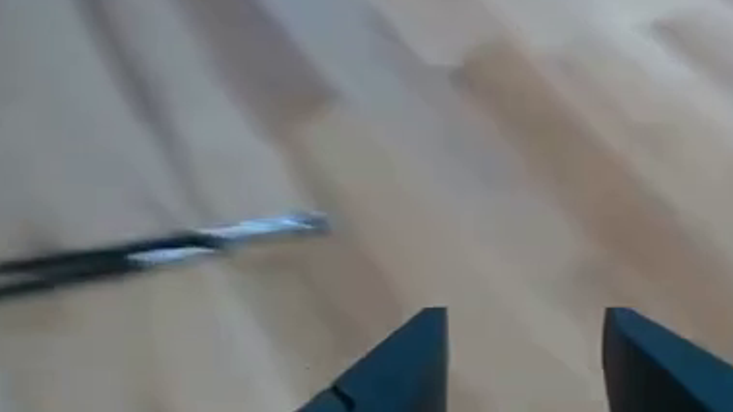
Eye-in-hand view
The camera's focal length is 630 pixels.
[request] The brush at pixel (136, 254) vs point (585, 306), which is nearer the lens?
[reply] point (585, 306)
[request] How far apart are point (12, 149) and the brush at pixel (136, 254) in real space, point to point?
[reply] roughly 10.5 centimeters
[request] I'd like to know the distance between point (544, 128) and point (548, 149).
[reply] roughly 1.2 centimeters
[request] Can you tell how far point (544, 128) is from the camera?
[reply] roughly 27.7 centimeters
